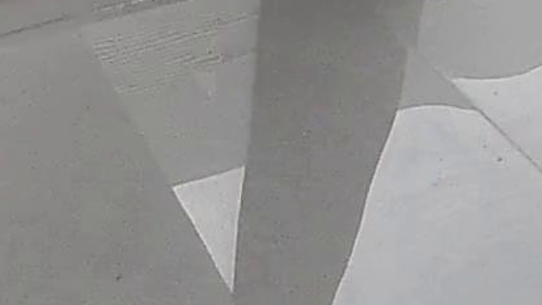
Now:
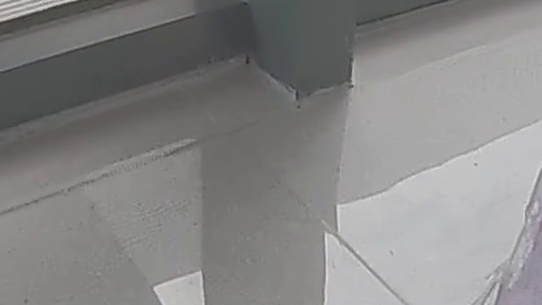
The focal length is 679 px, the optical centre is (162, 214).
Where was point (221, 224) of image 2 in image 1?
[307, 49]
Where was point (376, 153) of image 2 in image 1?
[471, 3]
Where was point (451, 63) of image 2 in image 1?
out of view
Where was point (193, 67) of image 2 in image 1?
out of view
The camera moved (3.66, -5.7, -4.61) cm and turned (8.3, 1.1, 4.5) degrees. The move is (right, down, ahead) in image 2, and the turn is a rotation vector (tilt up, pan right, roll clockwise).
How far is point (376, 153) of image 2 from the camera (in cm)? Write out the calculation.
In image 1: (471, 3)
Lens distortion: too large to triangulate
Depth ≈ 52.7 cm
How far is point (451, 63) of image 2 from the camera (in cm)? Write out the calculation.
In image 1: out of view, so can't triangulate
Depth ≈ 62.4 cm
